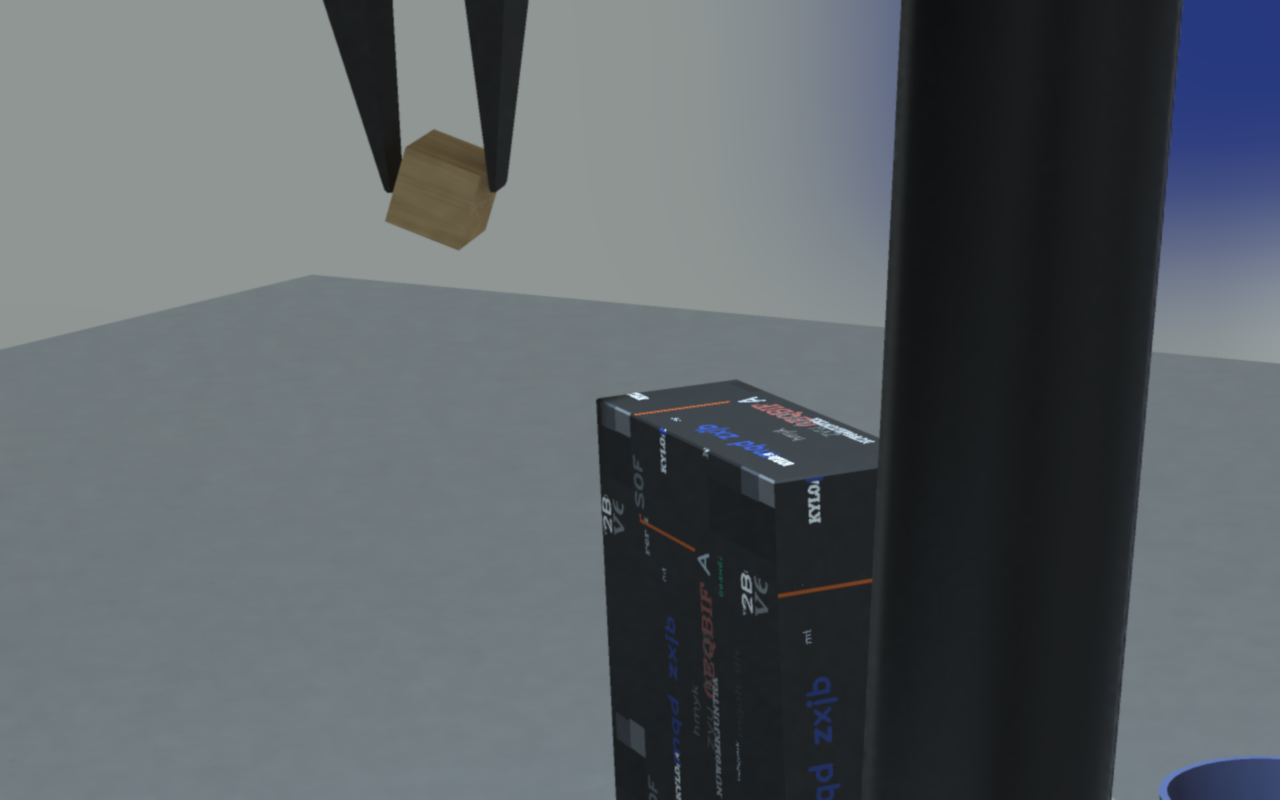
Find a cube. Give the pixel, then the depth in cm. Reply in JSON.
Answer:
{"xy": [442, 190], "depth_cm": 111.7}

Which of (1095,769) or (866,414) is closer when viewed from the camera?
(1095,769)

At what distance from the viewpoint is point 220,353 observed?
6424 millimetres

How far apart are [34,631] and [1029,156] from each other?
3.952m

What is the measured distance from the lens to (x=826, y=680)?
1069 millimetres

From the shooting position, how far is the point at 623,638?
120.1cm

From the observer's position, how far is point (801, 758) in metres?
1.070

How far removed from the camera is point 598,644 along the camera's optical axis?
4.183 meters

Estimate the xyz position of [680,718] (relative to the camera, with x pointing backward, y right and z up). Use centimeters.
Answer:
(-115.5, 1.6, -12.6)

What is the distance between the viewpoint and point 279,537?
4.851 metres

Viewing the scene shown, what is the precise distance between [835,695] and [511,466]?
13.801 feet

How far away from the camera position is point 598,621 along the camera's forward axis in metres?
4.295

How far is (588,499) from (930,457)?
14.468 ft

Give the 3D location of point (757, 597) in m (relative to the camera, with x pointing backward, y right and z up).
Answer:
(-1.071, 0.043, -0.072)

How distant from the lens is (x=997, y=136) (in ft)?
1.865

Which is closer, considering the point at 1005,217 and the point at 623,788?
the point at 1005,217

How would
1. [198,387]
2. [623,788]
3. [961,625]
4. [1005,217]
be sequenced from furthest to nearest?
[198,387] > [623,788] > [961,625] > [1005,217]

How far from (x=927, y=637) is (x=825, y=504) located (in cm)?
43.9
